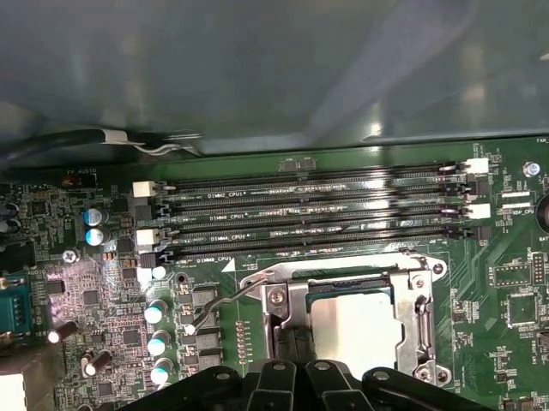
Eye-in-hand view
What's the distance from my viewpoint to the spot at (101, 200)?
16.0 cm
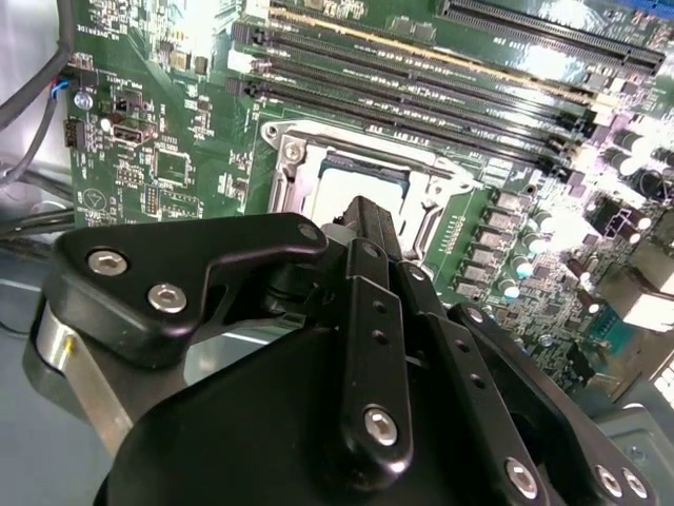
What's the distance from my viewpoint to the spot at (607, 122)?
16.9 cm
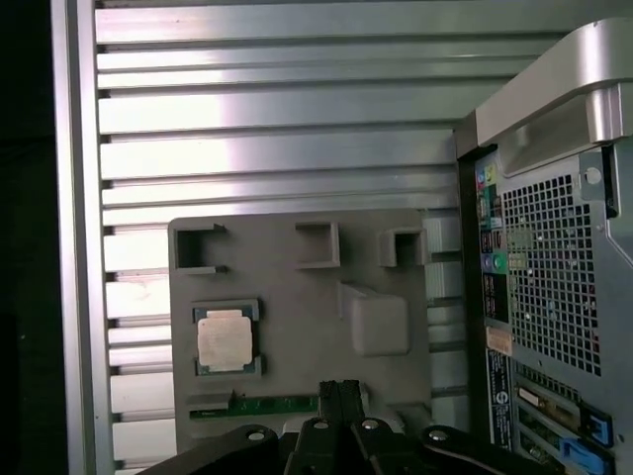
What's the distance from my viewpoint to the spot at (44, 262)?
112.2 cm
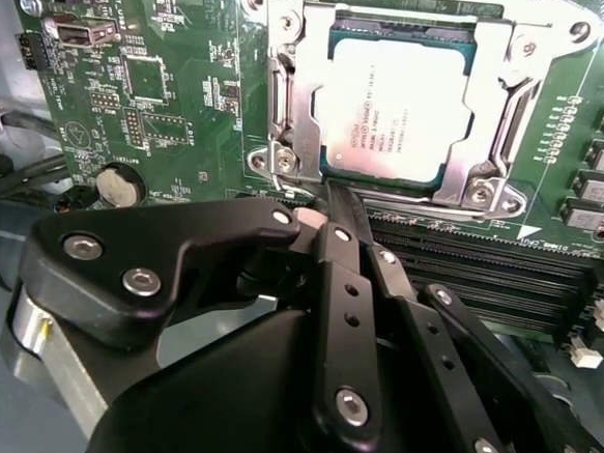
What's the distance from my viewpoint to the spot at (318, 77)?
13.2 cm
